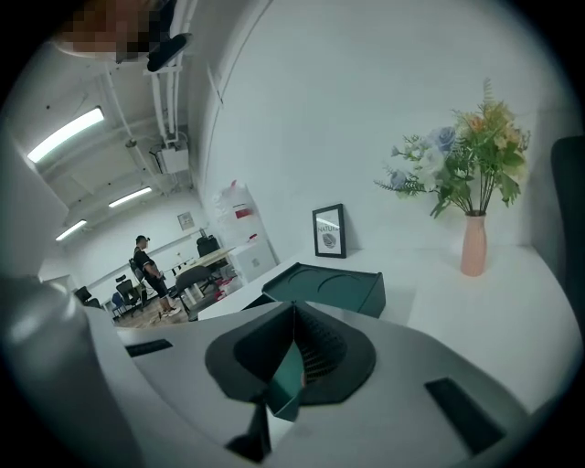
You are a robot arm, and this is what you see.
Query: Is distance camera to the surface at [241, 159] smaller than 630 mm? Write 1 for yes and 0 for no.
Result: 0
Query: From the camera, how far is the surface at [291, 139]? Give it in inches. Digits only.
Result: 21.6
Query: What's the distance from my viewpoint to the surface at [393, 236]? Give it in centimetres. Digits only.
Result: 38.8
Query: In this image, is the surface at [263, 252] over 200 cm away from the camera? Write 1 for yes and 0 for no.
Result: 0
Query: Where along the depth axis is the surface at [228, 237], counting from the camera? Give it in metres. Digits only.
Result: 1.020
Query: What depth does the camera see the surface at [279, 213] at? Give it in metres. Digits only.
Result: 0.832
